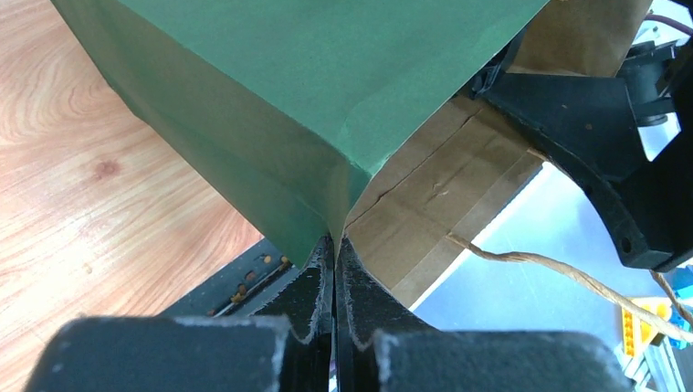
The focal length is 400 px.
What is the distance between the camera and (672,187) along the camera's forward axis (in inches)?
6.84

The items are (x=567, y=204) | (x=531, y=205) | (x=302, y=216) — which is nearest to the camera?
(x=302, y=216)

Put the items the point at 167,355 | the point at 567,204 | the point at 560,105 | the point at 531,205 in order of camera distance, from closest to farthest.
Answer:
the point at 167,355
the point at 560,105
the point at 531,205
the point at 567,204

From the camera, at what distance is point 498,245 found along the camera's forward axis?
49.3 cm

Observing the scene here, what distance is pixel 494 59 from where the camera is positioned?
21.0 cm

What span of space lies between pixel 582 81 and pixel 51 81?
0.339m

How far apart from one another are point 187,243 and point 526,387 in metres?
0.324

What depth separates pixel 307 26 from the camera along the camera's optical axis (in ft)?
0.388

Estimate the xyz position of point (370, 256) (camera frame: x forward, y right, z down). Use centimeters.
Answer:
(19.4, 1.1, 2.9)

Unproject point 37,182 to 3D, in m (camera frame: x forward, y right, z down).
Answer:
(0.269, -0.217, -0.010)

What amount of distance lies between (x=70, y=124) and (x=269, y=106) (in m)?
0.244

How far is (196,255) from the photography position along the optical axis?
324 mm

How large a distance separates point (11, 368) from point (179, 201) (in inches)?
6.27

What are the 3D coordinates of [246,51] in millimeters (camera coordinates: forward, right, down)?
(118, -30, -44)

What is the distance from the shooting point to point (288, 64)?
114 mm

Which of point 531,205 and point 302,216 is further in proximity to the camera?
point 531,205

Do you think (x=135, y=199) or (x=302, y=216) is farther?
(x=135, y=199)

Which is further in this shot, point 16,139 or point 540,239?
point 540,239

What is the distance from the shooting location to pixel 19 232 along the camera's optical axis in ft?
0.869

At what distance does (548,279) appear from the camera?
56.0 cm

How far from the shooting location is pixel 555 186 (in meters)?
0.544

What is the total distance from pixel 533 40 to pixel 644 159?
0.271ft
